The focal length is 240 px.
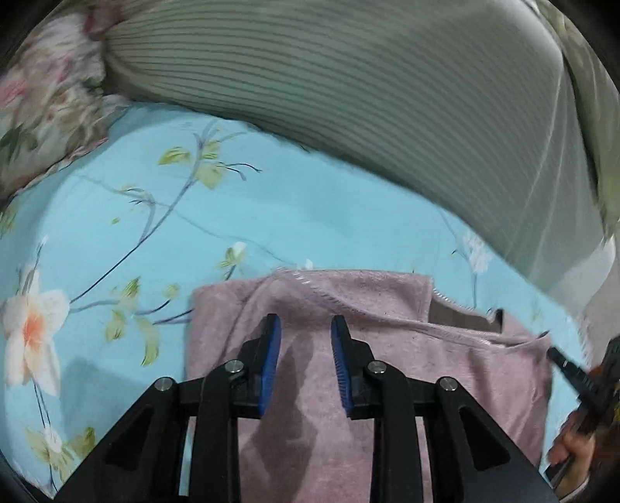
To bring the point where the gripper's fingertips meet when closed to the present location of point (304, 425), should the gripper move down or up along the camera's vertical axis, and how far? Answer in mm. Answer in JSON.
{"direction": "down", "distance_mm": 65}

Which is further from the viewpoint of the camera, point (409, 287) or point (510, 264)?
point (510, 264)

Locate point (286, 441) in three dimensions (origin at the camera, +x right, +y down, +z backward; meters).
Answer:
(-0.011, 0.109, -0.113)

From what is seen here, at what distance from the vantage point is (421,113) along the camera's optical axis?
202 millimetres

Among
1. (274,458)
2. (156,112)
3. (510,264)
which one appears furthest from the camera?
(510,264)

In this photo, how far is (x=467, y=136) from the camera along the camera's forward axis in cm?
20.4

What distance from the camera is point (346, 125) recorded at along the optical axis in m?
0.233

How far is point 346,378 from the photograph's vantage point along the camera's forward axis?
79 mm

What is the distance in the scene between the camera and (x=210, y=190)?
18.5 centimetres

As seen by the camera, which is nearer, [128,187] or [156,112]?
[128,187]

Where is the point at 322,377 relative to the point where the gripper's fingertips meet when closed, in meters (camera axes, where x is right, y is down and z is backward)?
(0.011, 0.038, -0.005)

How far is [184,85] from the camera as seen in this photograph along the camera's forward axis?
8.10 inches

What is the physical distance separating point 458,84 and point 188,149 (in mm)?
290

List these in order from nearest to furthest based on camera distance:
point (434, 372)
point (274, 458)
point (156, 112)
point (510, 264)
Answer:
point (274, 458) → point (434, 372) → point (156, 112) → point (510, 264)

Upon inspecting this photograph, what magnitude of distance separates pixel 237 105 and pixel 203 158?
0.092m

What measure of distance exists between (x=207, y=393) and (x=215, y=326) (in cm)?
7.6

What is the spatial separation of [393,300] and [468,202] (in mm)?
222

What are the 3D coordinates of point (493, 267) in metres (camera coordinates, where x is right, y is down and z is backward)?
(0.285, 0.011, -0.279)

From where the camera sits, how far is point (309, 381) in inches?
5.24

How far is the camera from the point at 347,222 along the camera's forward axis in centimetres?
21.5

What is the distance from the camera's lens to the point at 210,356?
126 mm

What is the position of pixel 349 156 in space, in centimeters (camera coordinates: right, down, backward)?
(5.3, -12.3, -26.1)

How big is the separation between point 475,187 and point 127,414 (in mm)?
380

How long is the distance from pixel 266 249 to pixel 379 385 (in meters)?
0.132

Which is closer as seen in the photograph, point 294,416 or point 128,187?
point 294,416

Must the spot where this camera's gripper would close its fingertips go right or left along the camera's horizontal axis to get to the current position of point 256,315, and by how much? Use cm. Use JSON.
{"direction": "left", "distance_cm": 2.9}

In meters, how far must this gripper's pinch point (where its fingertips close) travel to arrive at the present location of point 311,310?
0.016
